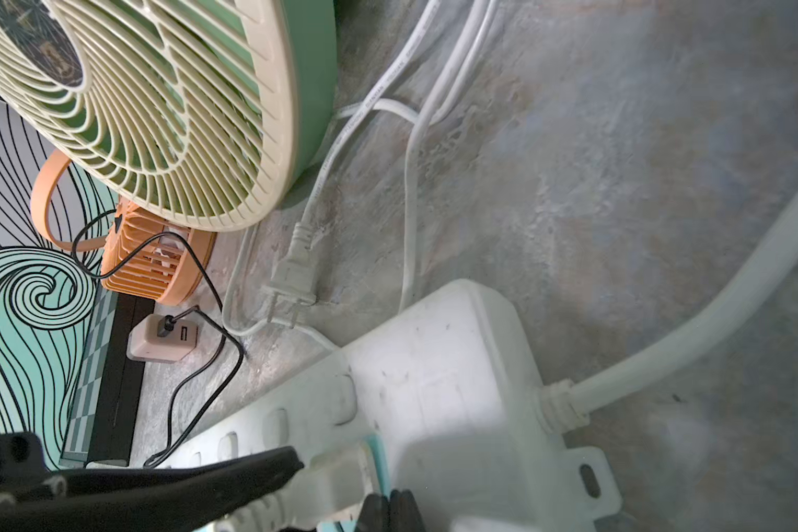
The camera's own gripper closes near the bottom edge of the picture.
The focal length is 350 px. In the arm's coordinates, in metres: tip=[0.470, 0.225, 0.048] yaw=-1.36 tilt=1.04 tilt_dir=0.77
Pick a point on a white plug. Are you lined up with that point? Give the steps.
White plug: pixel (328, 486)
Spot straight below the gripper: (385, 509)
Offset right in the image ≈ -0.022 m
Offset up in the image ≈ 0.004 m
Image right, in the arm's axes = (cos(yaw), sin(yaw)) = (cos(-1.36), sin(-1.36)) = (0.209, -0.978)
Image up, in the arm's axes = (-sin(yaw), cos(yaw)) = (0.978, 0.209)
Move = offset right × image right + offset up × image up = -0.022 × (0.209, -0.978) + 0.004 × (0.978, 0.209) = (-0.001, 0.022) m
Goal = tip + move = (0.470, 0.225) + (-0.001, 0.022) = (0.469, 0.247) m
Length of the move = √((-0.001)² + 0.022²) = 0.022 m
Lined up (within 0.02 m)? 0.022 ≥ 0.02, so no
